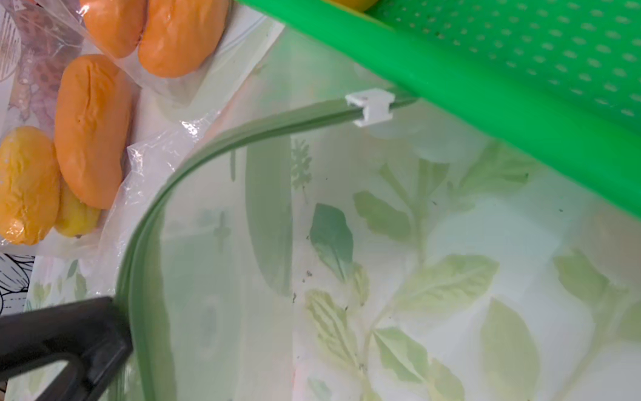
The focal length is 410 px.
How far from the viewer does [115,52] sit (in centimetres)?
35.8

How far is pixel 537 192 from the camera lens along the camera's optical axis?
19.6 centimetres

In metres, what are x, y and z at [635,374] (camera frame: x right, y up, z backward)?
(0.128, -0.066, -0.164)

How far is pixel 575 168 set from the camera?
0.338ft

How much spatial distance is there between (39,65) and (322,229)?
12.88 inches

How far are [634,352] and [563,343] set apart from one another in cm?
2.5

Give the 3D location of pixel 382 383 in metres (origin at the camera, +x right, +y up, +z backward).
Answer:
(0.035, -0.096, -0.226)

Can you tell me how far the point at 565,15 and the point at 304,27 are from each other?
5.09 inches

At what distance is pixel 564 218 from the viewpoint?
7.40 inches

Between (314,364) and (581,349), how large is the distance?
0.477ft

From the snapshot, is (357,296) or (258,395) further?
(258,395)

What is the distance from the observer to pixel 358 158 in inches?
10.26

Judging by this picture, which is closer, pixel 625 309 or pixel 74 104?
pixel 625 309

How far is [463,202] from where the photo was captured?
0.217 m

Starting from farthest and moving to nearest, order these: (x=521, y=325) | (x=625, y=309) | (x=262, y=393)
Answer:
1. (x=262, y=393)
2. (x=521, y=325)
3. (x=625, y=309)

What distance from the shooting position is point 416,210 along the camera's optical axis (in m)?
0.231

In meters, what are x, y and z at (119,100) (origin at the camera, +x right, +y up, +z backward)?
(-0.207, 0.095, -0.419)

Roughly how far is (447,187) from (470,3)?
0.097 metres

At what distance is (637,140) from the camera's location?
3.84 inches

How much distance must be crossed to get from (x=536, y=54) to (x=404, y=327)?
0.486ft

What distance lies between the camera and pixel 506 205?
0.204 meters

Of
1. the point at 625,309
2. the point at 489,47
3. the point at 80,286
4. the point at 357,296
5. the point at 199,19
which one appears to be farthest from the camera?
the point at 80,286
